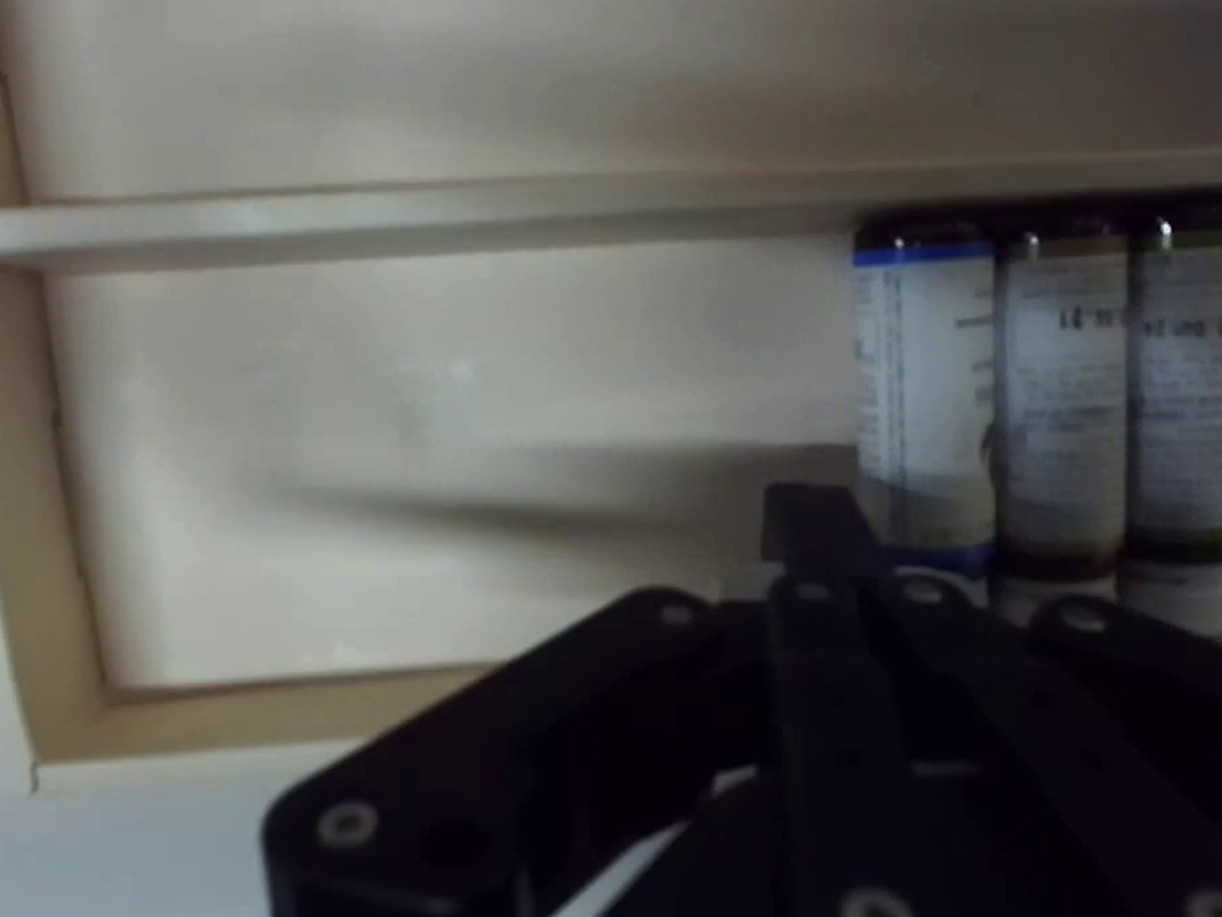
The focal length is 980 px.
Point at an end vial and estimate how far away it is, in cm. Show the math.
Location: (922, 383)
Endpoints: (859, 395), (993, 393)
Apparent size = √((993 - 859)² + (395 - 393)²) = 134 px
True size ≈ 2.2 cm
Depth = focal length × true size / apparent size = 980 × 2.2 / 134 = 16.1 cm
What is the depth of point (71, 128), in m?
0.169
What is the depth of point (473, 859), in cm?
8.7
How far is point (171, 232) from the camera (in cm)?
15.5
